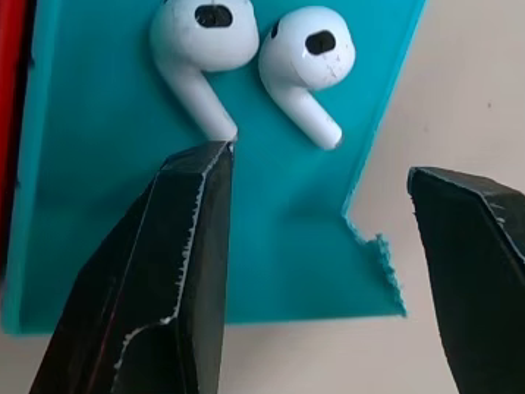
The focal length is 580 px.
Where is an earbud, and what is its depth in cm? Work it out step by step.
Location: (203, 30)
Edges: (152, 45), (238, 67)
Apparent size = sqrt((238 - 152)^2 + (67 - 45)^2) = 89 px
Real size ≈ 1.5 cm
Depth = focal length * real size / apparent size = 580 * 1.5 / 89 = 9.8 cm
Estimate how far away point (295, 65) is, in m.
0.10
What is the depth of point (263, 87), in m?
0.11
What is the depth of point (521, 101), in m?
0.16
